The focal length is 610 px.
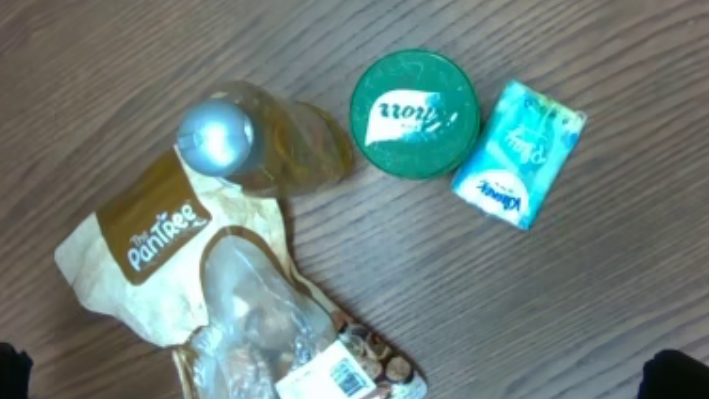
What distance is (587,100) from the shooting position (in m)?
0.366

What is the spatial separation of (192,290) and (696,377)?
13.26 inches

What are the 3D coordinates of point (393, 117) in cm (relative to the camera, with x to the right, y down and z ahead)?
(1.9, -4.1, 29.9)

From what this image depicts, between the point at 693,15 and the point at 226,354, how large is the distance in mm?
349

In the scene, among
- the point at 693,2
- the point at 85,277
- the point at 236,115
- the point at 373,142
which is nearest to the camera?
the point at 236,115

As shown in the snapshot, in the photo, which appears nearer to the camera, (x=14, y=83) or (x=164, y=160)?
(x=164, y=160)

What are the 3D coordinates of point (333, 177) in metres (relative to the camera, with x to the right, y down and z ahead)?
(-0.012, -0.014, 0.369)

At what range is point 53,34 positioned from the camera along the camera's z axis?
426mm

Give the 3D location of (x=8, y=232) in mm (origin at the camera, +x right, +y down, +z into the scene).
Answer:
(-251, 24, 441)

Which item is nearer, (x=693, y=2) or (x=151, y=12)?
(x=693, y=2)

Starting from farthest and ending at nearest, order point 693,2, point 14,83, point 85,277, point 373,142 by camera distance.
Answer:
1. point 14,83
2. point 85,277
3. point 693,2
4. point 373,142

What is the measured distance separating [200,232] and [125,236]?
0.168 ft

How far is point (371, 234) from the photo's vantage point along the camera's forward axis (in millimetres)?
395

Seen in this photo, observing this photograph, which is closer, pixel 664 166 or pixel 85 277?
pixel 664 166

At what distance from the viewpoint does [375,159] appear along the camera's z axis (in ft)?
1.001

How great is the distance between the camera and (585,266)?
373mm

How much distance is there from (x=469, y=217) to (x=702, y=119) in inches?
5.82

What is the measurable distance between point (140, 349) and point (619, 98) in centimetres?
35.4

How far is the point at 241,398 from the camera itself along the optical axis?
1.266 ft

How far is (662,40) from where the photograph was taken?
35.7cm

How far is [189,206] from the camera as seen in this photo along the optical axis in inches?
14.66

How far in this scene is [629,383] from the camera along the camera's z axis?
0.373 meters

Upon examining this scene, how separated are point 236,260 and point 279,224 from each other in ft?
0.112
